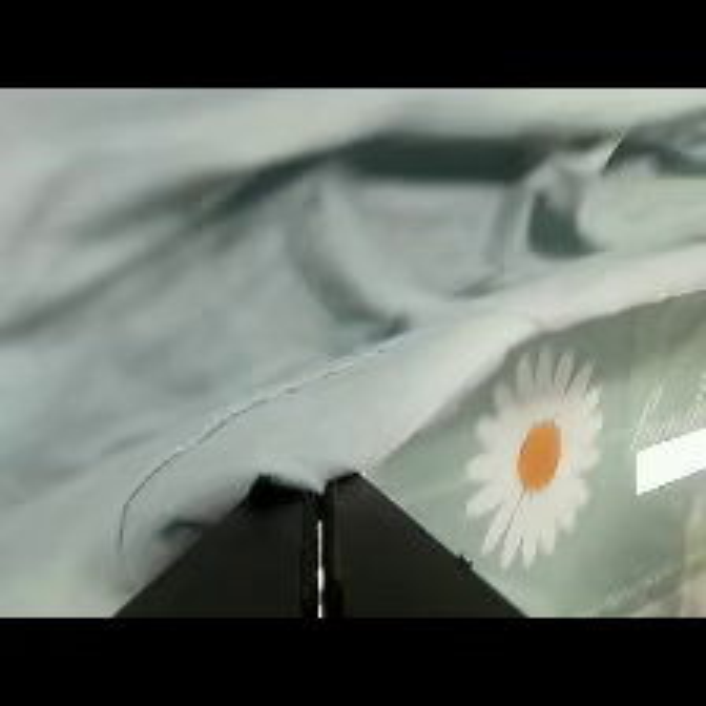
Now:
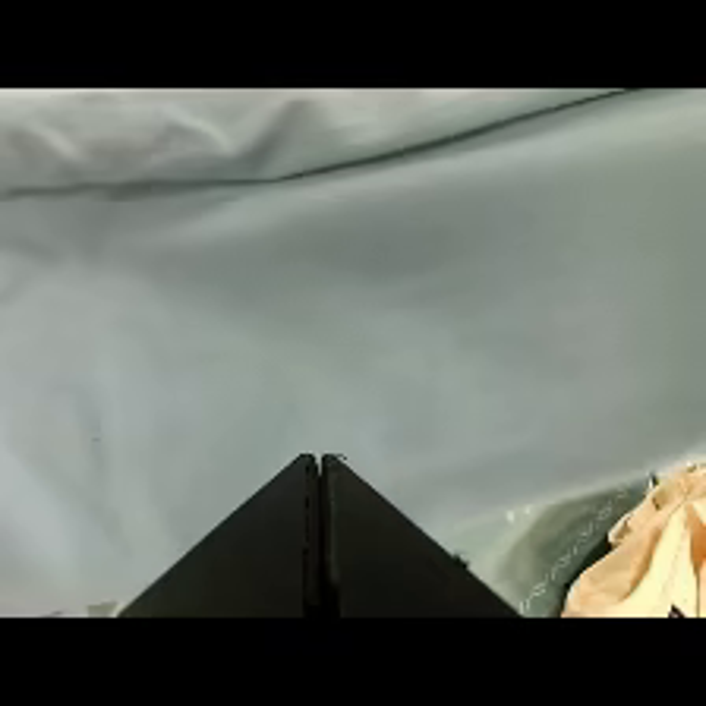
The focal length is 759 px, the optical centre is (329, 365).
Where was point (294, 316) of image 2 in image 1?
out of view
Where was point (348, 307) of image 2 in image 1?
out of view
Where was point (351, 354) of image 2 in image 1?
out of view
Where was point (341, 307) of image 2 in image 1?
out of view
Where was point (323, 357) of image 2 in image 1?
out of view
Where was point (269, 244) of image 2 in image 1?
out of view
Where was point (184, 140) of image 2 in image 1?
out of view
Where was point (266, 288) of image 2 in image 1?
out of view
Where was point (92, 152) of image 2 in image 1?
out of view
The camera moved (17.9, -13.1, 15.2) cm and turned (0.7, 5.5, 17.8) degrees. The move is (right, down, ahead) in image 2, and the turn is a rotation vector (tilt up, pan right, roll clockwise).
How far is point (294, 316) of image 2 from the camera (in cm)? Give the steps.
Same point in image 1: out of view, so can't triangulate
Depth ≈ 35.8 cm
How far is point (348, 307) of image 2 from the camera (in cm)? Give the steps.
Same point in image 1: out of view, so can't triangulate
Depth ≈ 38.4 cm
